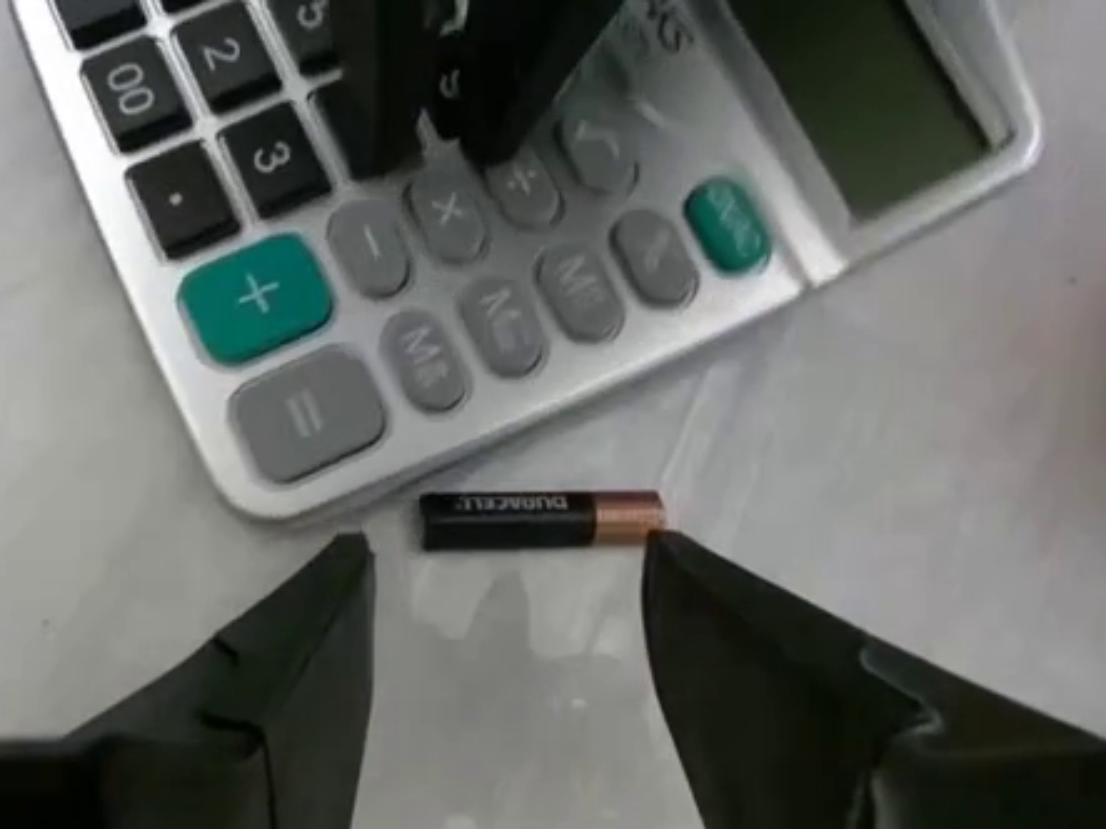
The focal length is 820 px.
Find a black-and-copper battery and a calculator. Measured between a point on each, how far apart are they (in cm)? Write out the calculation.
Black-and-copper battery: pixel (470, 520), depth ≈ 14.5 cm
Calculator: pixel (385, 313), depth ≈ 14.1 cm
Difference across the image ≈ 3.9 cm
Depth difference = 14.5 − 14.1 = 0.4 cm
Distance = √(difference across the image² + depth difference²) = √(3.9² + 0.4²) = 3.9 cm
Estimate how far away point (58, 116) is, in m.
0.143
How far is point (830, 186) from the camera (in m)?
0.145
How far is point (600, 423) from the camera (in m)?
0.158
